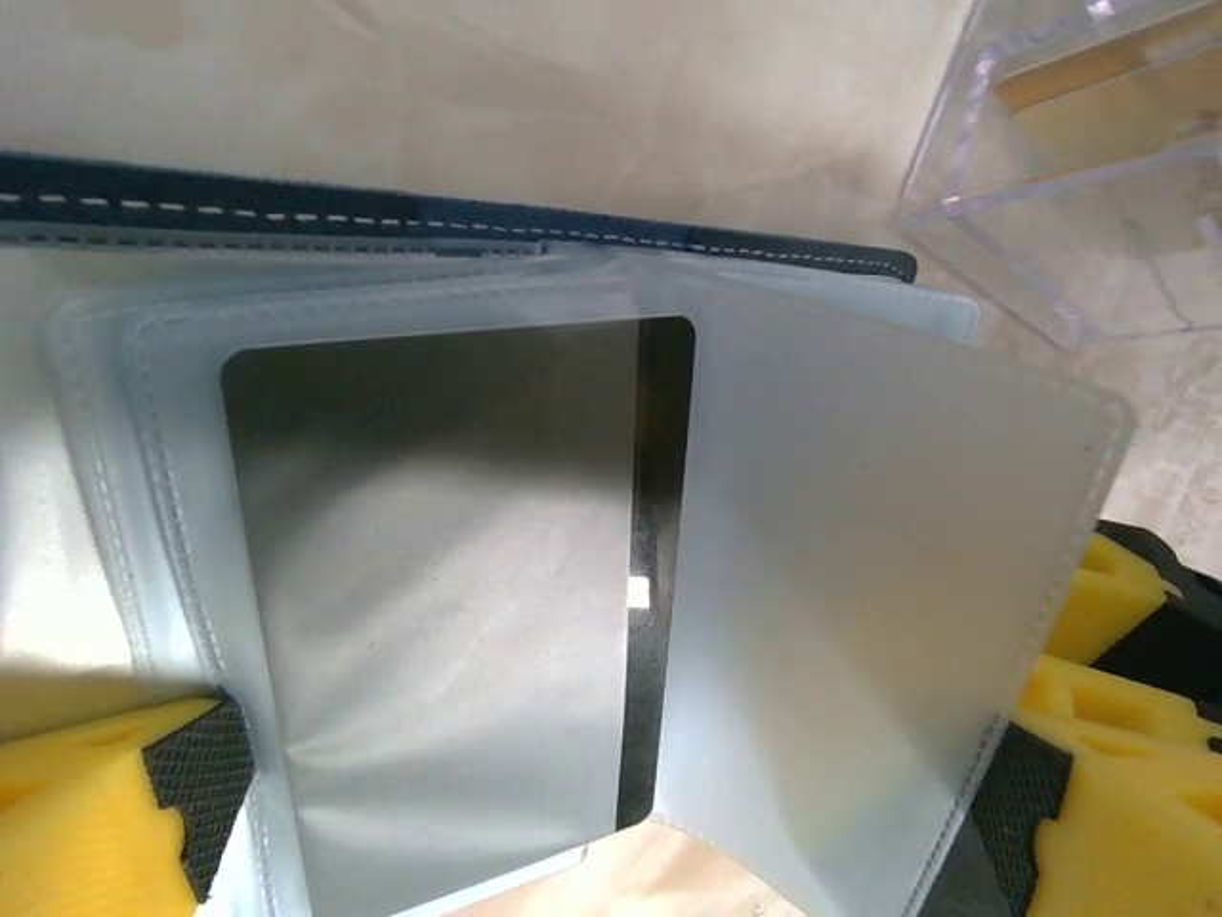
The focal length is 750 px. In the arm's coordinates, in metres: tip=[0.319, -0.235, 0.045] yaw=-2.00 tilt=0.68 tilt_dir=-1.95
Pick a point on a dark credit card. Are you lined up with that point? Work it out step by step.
Dark credit card: at (438, 574)
Going straight down, the gripper lands at: (501, 644)
Offset right in the image ≈ -0.008 m
Offset up in the image ≈ 0.016 m
Image right, in the arm's axes = (cos(yaw), sin(yaw)) = (cos(-2.00), sin(-2.00)) = (-0.416, -0.909)
Image up, in the arm's axes = (-sin(yaw), cos(yaw)) = (0.909, -0.416)
Move = offset right * image right + offset up * image up = -0.008 * (-0.416, -0.909) + 0.016 * (0.909, -0.416) = (0.018, 0.001) m
Target = tip + move = (0.319, -0.235) + (0.018, 0.001) = (0.337, -0.234) m
Distance to move = sqrt(0.018^2 + 0.001^2) = 0.018 m
Lined up (within 0.02 m)? 0.018 < 0.02, so yes
